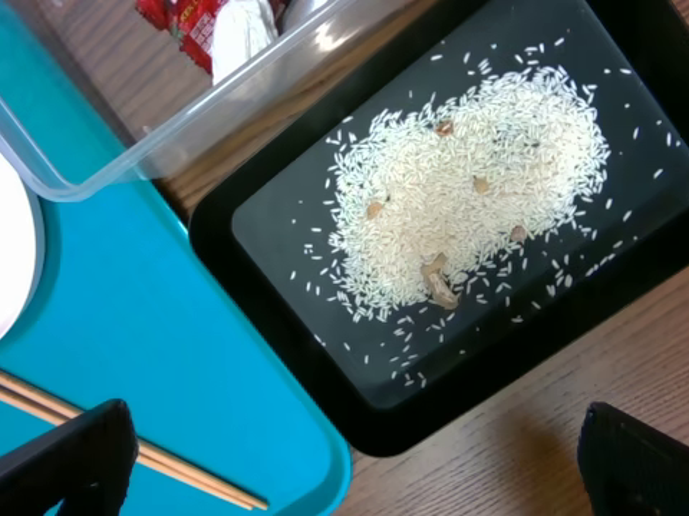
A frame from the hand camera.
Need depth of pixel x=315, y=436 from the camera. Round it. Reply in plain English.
The distance between the lens and pixel x=315, y=436 is 32 centimeters.
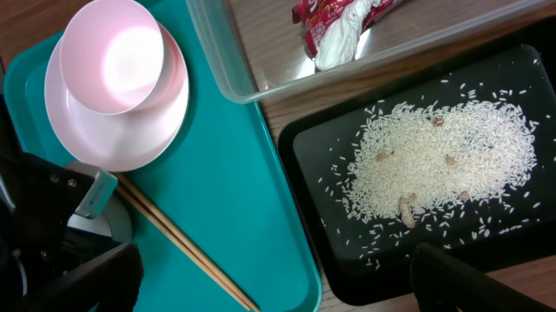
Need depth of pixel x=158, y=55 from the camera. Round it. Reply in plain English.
The distance between the lens and pixel x=158, y=55 is 32 centimeters.
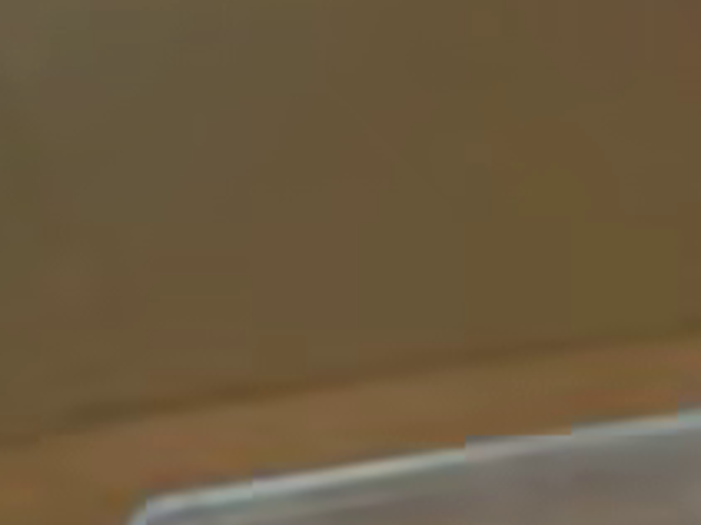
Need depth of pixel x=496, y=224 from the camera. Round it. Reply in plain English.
The distance between the lens and pixel x=496, y=224 is 68 centimeters.
